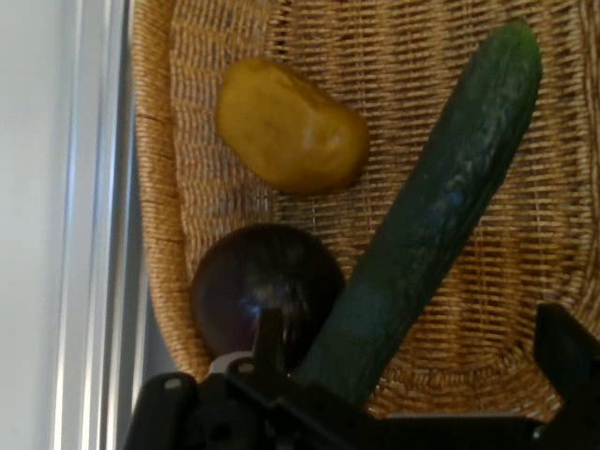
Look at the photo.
Q1. Imagine looking back at the camera from the far side of the scene. Would the dark purple round veg be on your right or left compared to the cucumber?
A1. Right

Q2. If you covered the half of the photo that does show the cucumber, which half would stay visible, left or right?
A2. Left

Q3. Scanning the photo from top to bottom, which of the cucumber or the yellow-brown potato would you reach last?
A3. The cucumber

